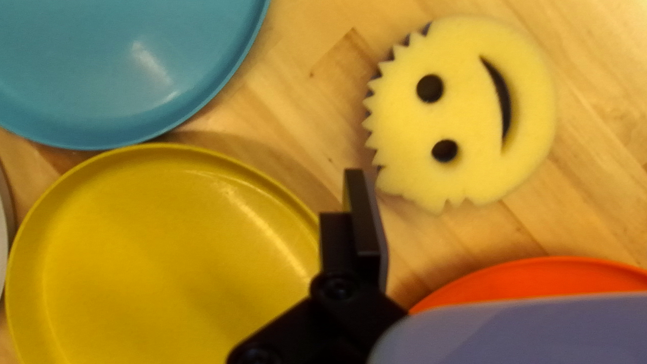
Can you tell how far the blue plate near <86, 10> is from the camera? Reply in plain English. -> 12.8 in.
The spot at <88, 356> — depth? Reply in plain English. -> I'd say 15.2 in.
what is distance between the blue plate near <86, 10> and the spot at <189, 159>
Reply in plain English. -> About 4.4 in apart.
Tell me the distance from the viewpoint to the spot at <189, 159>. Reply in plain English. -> 13.3 in or so.
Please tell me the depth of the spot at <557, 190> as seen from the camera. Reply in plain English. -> I'd estimate 12.6 in.
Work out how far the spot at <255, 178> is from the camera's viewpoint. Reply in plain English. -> It's roughly 13.2 in from the lens.
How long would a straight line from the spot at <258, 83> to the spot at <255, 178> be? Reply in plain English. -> Just about 2.4 in.
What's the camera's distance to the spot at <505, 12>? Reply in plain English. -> 11.8 in, roughly.
